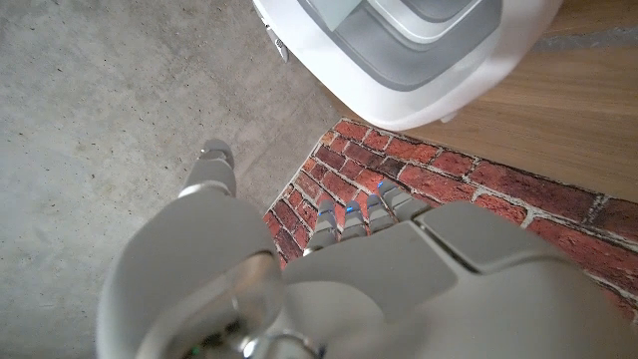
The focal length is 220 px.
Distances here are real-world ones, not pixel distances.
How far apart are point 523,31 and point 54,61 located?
3.004 feet

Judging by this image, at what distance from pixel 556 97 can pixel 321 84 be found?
0.698m

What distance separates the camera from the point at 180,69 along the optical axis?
686mm

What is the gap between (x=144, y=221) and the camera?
2.579 feet

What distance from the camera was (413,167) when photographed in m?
0.623

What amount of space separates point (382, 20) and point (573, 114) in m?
0.290

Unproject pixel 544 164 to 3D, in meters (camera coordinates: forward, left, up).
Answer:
(0.398, -0.414, 0.035)

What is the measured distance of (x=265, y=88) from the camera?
2.685 feet

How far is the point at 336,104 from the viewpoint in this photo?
3.012ft

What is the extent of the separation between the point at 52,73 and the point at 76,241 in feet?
1.525

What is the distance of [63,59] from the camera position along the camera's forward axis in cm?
57.1

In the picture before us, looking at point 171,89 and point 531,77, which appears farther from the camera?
point 171,89

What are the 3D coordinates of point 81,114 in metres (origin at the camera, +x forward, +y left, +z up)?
(0.620, 0.651, 0.183)

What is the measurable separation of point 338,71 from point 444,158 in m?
0.432

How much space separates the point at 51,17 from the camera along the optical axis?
1.770 ft

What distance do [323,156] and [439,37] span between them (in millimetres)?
691

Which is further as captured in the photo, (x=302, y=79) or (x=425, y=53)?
(x=302, y=79)

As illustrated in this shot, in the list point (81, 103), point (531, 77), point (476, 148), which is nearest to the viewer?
point (531, 77)

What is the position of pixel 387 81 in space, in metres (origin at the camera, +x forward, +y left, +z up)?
(0.264, -0.087, 0.114)

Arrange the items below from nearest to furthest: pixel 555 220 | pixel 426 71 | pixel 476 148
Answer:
1. pixel 426 71
2. pixel 555 220
3. pixel 476 148

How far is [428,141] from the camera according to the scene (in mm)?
619

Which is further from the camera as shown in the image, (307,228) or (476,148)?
(307,228)

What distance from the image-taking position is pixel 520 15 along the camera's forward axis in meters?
0.091
